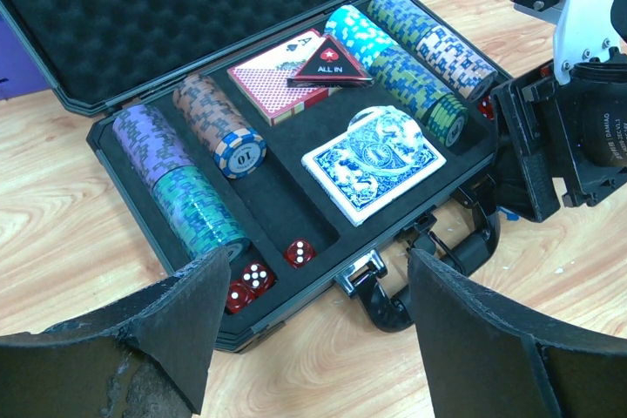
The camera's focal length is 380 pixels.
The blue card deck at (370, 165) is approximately 0.06m in width.
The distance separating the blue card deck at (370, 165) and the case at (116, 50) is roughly 0.23m.
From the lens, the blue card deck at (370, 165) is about 0.27m away.
